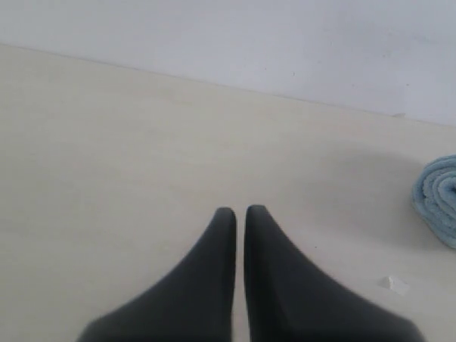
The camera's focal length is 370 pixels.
The lateral shift required before the jaws line up with the towel located at column 448, row 194 is 20.9 cm to the right.
Horizontally, the small white scrap located at column 392, row 283 is offset from the gripper to the right.
Along the tool axis, the towel located at column 448, row 194 sits beyond the tool tip by 24.1 cm.
Projected onto the approach axis, the distance from the fingertips to the small white scrap located at column 392, row 283 comes to 18.4 cm.
